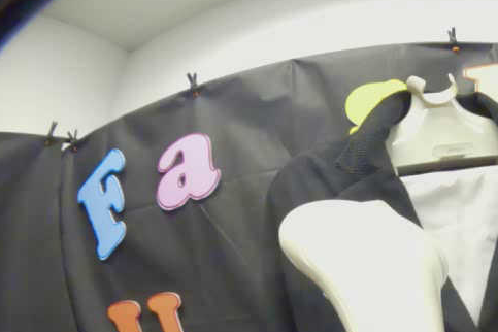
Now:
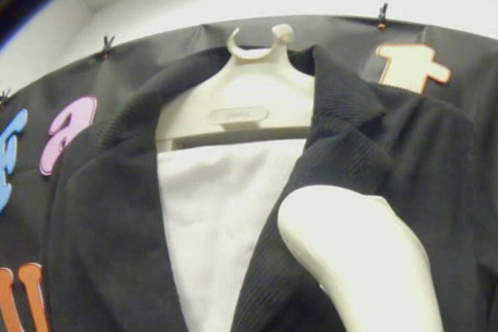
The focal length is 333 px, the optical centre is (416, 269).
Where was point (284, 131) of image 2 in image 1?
[481, 159]
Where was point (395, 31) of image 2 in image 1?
[468, 52]
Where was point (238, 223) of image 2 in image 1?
[477, 223]
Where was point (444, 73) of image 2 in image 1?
out of view
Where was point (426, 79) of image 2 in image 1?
out of view
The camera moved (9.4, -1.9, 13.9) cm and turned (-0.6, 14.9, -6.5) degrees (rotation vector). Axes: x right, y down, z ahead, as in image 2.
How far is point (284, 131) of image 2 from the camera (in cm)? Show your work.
Same point in image 1: (481, 159)
Lens distortion: too large to triangulate
Estimated depth ≈ 19.3 cm
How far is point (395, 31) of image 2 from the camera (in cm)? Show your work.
Same point in image 1: (468, 52)
Lens distortion: too large to triangulate
Estimated depth ≈ 66.0 cm
